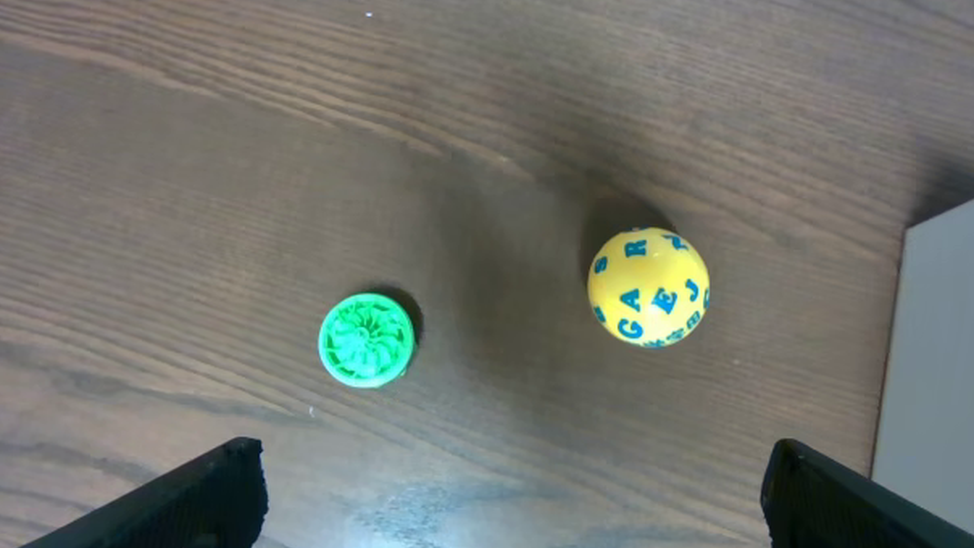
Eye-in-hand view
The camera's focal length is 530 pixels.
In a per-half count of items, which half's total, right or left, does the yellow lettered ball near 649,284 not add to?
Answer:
left
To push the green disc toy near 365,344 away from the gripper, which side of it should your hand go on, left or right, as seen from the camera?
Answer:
right
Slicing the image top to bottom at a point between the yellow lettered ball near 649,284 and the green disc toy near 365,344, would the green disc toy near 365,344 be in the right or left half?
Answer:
left
